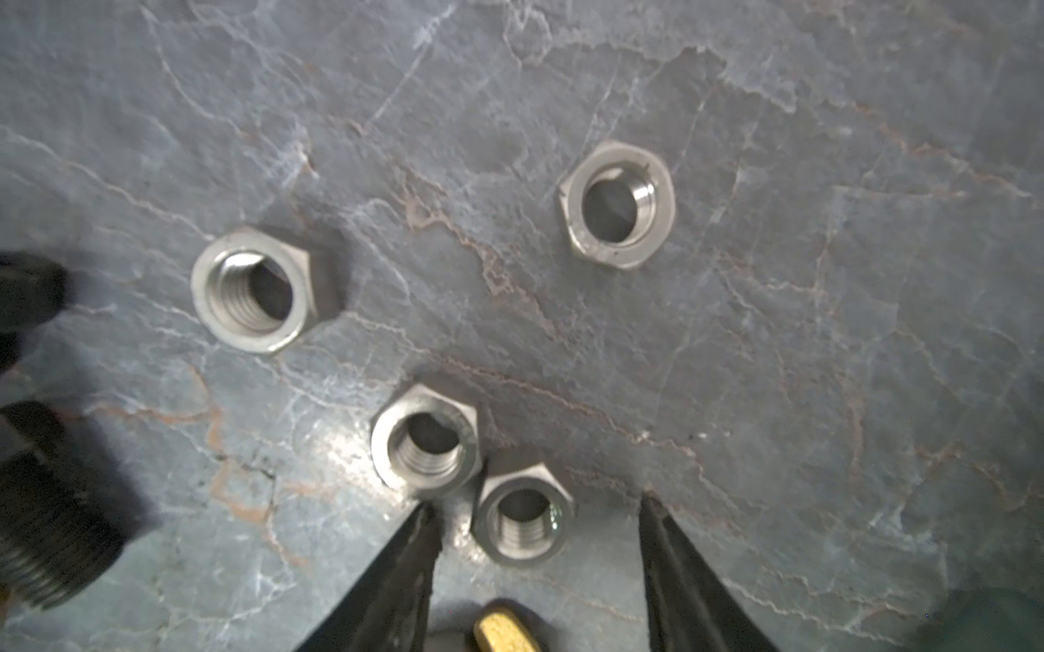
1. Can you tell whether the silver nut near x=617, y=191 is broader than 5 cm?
No
